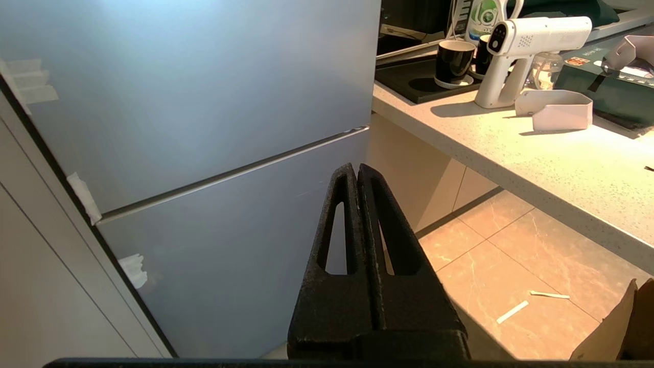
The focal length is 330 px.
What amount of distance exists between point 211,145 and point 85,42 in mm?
237

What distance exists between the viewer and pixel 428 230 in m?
1.60

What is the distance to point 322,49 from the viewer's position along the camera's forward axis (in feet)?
2.06

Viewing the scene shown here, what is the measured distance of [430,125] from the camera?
71.0cm

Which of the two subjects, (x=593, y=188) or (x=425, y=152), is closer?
(x=593, y=188)

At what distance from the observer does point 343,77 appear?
0.69 metres

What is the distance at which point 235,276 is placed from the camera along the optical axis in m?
0.84

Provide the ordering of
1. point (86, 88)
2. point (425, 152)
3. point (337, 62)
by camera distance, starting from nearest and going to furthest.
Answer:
point (86, 88), point (337, 62), point (425, 152)

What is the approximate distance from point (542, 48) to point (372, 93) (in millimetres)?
365

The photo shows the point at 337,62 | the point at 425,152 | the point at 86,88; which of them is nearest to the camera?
the point at 86,88

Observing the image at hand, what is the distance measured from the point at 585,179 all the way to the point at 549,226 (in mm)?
1306

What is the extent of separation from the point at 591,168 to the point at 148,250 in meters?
0.84

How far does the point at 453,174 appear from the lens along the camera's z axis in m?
1.38

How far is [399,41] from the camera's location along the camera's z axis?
113.4cm

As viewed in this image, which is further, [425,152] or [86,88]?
[425,152]

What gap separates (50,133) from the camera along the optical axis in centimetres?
46.4

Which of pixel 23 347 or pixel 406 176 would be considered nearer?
pixel 23 347

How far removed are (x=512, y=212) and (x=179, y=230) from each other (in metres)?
1.65

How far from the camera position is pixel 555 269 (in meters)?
1.45

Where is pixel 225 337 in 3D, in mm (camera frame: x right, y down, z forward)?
(-296, 446, 955)

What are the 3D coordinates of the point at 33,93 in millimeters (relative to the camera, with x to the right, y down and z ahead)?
(-383, -117, 430)

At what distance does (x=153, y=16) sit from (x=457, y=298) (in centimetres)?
136.8

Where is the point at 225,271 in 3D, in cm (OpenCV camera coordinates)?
(-24.9, 21.4, 80.6)
